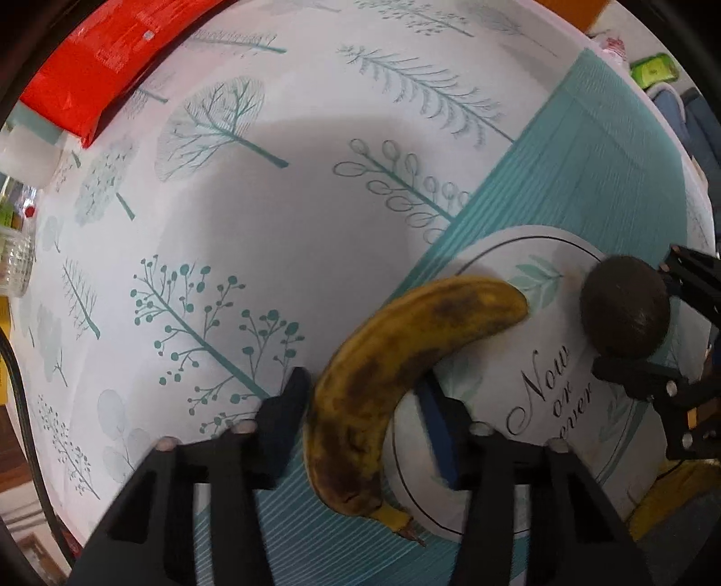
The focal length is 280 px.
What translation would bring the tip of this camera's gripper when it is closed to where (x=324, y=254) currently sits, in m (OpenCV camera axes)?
(-0.016, -0.060, 0.001)

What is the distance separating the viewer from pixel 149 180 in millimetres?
136

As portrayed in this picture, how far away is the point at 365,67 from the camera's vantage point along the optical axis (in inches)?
5.55

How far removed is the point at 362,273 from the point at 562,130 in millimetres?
197

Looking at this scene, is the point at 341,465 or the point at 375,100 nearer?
the point at 341,465

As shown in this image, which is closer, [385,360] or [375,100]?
[385,360]

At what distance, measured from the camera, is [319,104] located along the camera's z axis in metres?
0.14

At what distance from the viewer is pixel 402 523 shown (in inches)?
4.38

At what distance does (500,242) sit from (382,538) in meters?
0.18

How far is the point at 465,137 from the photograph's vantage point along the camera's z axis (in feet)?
0.45

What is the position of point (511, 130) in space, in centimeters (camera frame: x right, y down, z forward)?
(10.1, -11.6, 13.7)

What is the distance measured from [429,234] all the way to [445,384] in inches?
2.90

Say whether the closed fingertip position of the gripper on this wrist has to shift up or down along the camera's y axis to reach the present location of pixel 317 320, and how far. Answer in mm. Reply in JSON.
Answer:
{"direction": "up", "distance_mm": 28}

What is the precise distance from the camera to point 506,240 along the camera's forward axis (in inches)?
5.17

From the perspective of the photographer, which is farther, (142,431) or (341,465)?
(142,431)

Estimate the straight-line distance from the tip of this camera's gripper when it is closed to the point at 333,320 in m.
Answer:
0.03

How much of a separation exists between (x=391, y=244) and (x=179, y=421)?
0.15 m

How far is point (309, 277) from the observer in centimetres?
13.0

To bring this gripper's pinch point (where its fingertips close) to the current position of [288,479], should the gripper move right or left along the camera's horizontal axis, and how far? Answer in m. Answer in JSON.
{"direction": "left", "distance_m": 0.037}

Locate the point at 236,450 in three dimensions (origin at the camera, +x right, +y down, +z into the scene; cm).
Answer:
(-3.5, 4.2, 6.7)

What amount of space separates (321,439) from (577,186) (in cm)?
21.6

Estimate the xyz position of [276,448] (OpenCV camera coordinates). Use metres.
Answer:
(-0.026, 0.044, 0.076)

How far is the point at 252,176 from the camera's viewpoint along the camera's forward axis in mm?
135

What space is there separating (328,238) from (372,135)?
6.8 cm

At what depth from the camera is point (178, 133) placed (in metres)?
0.14
